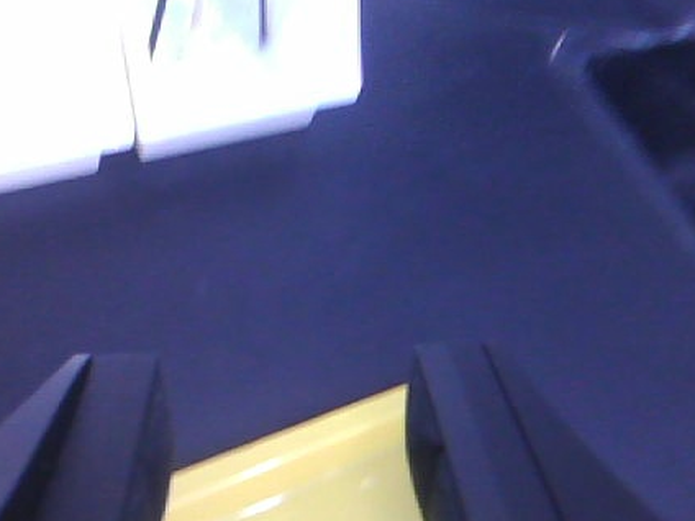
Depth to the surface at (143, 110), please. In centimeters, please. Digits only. 47
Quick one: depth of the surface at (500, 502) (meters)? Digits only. 0.09
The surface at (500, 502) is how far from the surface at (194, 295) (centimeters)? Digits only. 42
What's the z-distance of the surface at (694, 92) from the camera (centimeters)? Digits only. 90
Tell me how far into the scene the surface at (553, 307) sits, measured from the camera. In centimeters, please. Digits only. 57
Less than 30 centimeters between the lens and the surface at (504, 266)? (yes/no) No
